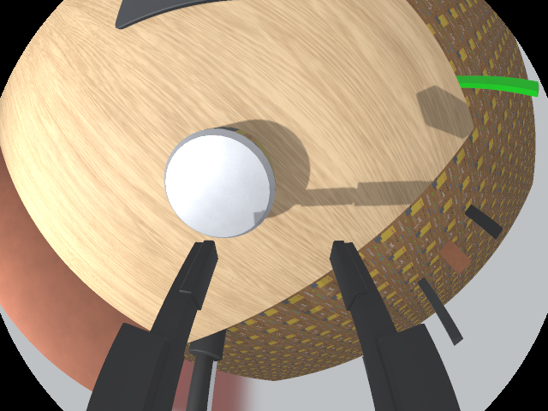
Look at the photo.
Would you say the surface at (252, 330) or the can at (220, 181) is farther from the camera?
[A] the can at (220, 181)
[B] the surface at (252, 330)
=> B
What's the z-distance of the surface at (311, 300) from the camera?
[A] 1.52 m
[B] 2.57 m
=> A
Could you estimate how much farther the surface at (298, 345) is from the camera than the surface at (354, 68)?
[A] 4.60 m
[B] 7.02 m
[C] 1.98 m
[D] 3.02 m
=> C
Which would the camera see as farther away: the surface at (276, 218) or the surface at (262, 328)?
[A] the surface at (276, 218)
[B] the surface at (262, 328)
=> B
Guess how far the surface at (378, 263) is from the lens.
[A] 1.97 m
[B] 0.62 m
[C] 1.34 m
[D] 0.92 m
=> C
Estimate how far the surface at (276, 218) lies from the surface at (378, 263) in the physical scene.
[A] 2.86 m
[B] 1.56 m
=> B
